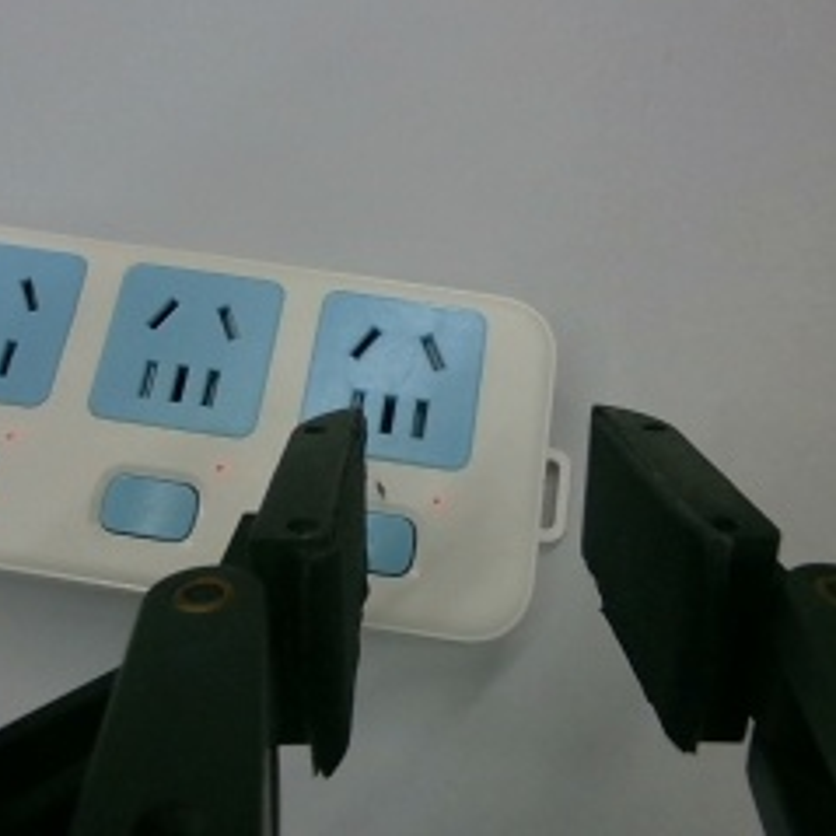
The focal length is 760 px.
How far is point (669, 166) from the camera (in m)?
0.206
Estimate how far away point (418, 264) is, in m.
0.195
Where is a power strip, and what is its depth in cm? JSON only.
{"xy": [12, 400], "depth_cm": 15.1}
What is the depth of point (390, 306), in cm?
15.8
